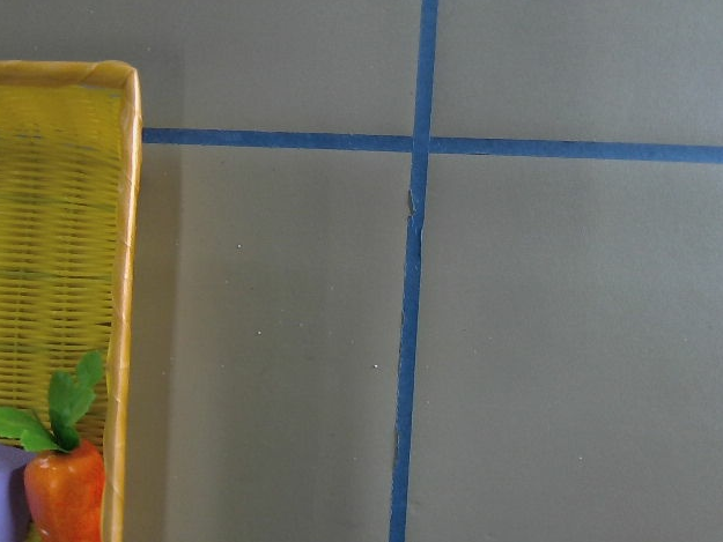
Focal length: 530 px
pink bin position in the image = No pink bin visible
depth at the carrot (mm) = 311
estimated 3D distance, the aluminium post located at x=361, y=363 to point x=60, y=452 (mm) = Not in view
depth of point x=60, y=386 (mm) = 325
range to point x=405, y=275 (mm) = 336
